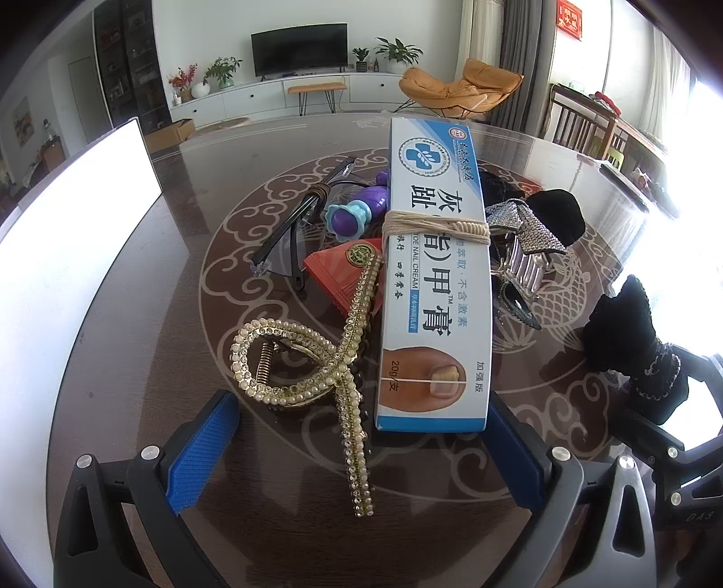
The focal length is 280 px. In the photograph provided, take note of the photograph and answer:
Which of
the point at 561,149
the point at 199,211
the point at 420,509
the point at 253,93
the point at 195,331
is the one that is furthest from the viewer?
the point at 253,93

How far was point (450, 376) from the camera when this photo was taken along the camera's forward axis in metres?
0.092

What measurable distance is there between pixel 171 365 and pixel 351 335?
103 mm

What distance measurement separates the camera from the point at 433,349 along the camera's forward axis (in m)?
0.095

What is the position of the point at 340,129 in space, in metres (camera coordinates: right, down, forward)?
(-0.021, -0.262, 0.330)

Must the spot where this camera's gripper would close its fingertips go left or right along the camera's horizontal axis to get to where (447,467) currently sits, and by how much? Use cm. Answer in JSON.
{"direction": "right", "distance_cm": 3.9}

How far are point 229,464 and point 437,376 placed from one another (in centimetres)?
9.3

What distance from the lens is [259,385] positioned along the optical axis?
92 millimetres

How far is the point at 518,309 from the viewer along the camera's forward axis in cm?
11.9

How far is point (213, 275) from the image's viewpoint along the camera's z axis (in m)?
0.163

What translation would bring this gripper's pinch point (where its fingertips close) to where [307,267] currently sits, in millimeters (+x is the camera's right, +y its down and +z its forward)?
(-23, -58, 3)

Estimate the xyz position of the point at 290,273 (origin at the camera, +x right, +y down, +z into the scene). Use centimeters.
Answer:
(-3.8, -2.4, 16.0)

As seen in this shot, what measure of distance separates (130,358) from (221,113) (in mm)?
2889

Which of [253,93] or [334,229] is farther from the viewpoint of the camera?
[253,93]

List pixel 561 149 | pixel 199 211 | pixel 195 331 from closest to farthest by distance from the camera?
pixel 195 331, pixel 199 211, pixel 561 149

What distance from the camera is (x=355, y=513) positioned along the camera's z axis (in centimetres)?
8.1

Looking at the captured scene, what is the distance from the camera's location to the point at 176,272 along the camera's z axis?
0.167m

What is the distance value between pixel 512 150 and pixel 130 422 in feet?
1.725

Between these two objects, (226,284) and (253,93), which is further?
(253,93)

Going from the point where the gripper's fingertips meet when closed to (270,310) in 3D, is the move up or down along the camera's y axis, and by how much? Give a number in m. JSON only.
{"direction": "up", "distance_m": 0.037}

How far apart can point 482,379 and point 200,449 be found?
10.2 cm

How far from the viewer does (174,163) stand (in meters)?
0.303

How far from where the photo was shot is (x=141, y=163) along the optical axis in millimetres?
181

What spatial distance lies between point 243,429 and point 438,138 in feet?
0.535

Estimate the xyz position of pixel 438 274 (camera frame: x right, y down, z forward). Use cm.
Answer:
(3.1, -1.5, 10.1)

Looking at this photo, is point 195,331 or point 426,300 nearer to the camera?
point 426,300

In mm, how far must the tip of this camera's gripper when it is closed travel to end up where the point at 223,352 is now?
69
